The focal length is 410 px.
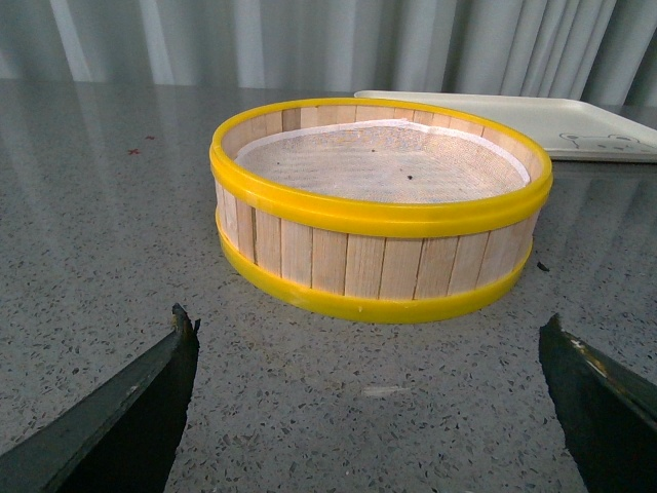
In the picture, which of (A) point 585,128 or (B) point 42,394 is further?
(A) point 585,128

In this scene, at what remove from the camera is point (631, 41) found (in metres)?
0.677

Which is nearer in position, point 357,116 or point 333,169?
point 333,169

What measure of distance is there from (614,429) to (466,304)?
0.142m

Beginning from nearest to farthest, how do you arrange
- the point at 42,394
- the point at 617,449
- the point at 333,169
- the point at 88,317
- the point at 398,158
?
the point at 617,449 < the point at 42,394 < the point at 88,317 < the point at 333,169 < the point at 398,158

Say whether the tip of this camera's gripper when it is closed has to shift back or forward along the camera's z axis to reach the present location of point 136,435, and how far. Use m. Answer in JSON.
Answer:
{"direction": "back", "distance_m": 0.029}

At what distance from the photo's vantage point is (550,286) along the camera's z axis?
0.247m

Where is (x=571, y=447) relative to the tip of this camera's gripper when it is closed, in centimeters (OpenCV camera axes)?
(4.4, 2.1, -1.3)

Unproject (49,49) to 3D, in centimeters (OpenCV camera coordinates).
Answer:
(-47.2, -34.5, 68.9)

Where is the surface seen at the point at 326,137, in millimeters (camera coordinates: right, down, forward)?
(-1, -102, 360)

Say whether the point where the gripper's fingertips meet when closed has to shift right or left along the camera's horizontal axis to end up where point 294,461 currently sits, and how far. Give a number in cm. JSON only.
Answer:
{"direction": "left", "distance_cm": 2.1}

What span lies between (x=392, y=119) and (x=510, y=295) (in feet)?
0.649

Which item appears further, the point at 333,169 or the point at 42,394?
the point at 333,169

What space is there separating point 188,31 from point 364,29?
11.54 inches

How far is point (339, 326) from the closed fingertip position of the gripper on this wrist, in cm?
11.0

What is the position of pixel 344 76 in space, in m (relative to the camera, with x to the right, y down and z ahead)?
(0.028, -0.305, 0.706)

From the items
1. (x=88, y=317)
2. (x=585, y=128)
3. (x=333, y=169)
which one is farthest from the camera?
(x=585, y=128)

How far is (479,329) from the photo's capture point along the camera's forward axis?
213 millimetres

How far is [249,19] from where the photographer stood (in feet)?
2.154

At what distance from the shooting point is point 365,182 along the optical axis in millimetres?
300

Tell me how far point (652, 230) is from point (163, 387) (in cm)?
37.3

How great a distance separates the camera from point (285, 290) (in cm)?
21.9

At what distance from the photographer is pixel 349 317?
213 mm

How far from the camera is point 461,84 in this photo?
0.722 metres

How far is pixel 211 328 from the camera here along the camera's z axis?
0.205m

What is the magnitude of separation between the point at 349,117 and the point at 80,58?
1.869 ft

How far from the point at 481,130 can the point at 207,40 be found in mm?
566
